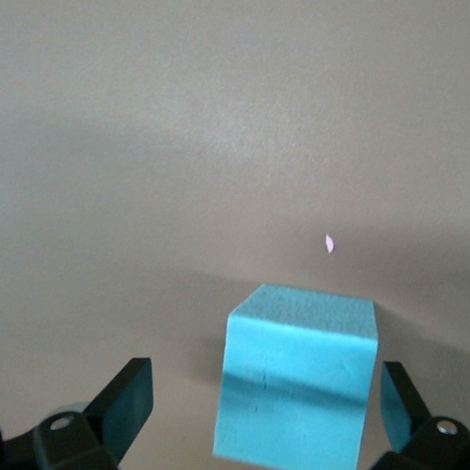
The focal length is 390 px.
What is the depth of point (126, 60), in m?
0.210
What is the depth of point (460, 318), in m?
0.196
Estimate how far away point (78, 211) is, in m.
0.224
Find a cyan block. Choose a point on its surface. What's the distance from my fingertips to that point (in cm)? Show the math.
Where the fingertips would meet: at (266, 380), depth ≈ 16.4 cm
Cyan block: at (300, 344), depth ≈ 15.0 cm
Forward = object depth − fingertip depth = 15.0 − 16.4 = -1.4 cm
Right of the fingertips ≈ 1.4 cm
Down from the fingertips ≈ -1.9 cm
Total distance = √(forward² + right² + down²) = √((-1.4)² + 1.4² + (-1.9)²) = 2.7 cm
